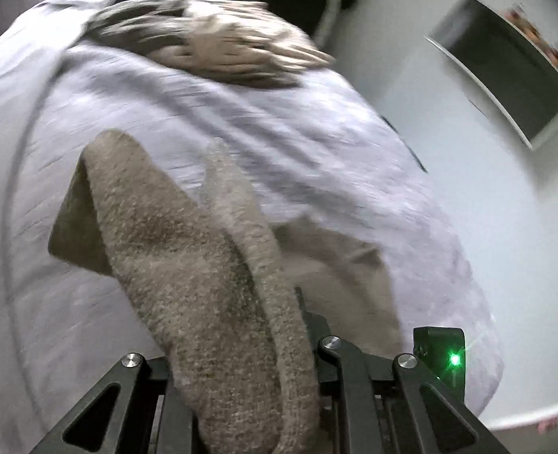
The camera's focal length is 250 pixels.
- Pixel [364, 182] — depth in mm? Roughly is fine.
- 420 millimeters
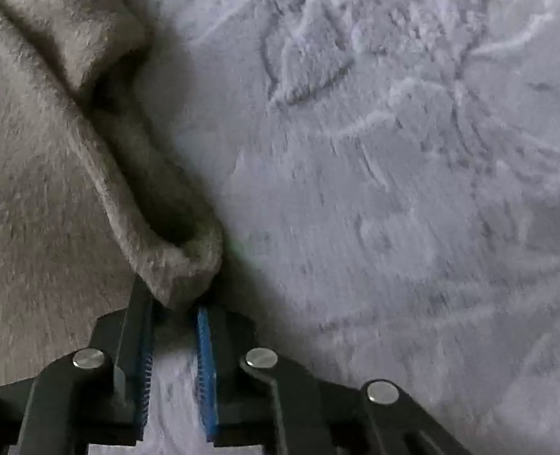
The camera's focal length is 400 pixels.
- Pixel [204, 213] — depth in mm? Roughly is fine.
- 108 millimeters
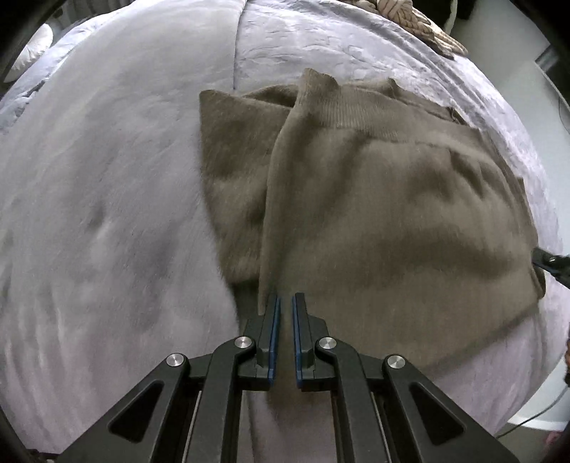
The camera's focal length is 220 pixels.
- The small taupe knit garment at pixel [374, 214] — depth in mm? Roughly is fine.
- 131 millimeters
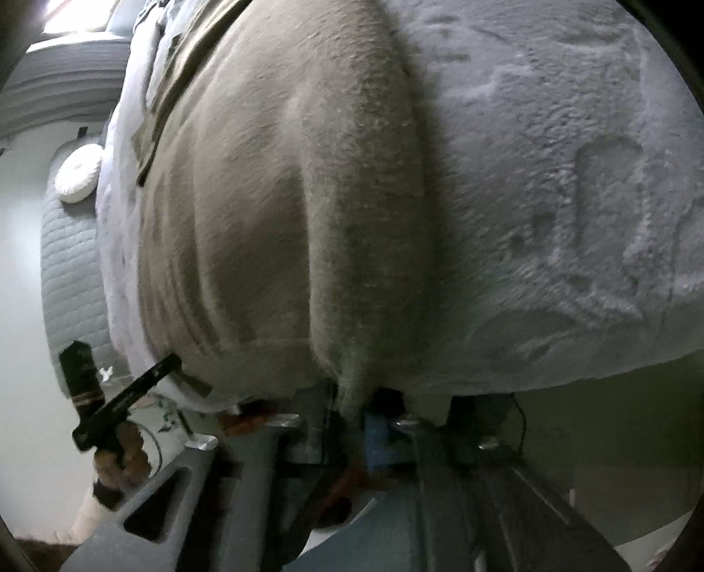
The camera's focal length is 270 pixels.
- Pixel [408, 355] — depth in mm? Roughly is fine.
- 92 millimeters
